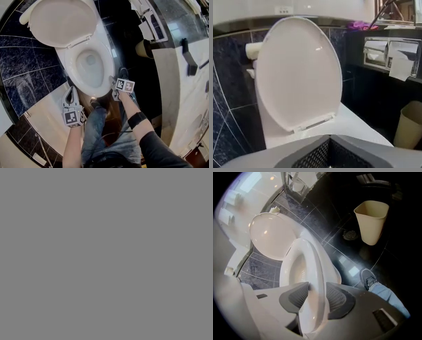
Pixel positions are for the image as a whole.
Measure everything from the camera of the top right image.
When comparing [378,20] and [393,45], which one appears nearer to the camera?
[393,45]

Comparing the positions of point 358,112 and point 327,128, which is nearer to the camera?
point 327,128

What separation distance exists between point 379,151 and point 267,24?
25.30 inches

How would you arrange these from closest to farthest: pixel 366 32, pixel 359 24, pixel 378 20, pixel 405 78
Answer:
pixel 405 78 < pixel 366 32 < pixel 359 24 < pixel 378 20

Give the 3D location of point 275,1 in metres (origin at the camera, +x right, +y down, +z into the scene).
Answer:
(-0.235, -0.440, 0.464)

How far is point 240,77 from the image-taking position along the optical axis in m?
0.522

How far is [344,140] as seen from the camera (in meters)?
0.085

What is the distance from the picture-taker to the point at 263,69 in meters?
0.359

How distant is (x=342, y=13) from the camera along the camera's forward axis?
2.099 ft

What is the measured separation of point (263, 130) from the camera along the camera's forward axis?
0.454 m

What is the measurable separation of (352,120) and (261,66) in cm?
43.4

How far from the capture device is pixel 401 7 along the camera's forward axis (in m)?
0.677

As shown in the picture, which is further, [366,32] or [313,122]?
[366,32]

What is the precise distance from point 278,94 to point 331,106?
24.3cm

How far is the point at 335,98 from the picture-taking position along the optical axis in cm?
48.9

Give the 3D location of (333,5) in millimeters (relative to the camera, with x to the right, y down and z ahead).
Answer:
(97, -518, 597)

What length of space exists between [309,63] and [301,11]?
1.159 feet

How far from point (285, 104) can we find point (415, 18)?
1.140 metres

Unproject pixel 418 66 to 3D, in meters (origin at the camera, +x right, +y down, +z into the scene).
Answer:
(0.429, -0.072, 0.330)

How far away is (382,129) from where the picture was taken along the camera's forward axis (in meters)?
0.799

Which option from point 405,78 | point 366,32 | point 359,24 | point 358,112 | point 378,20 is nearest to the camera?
point 405,78

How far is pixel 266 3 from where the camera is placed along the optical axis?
45.0 cm

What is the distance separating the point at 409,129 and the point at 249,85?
0.989 m
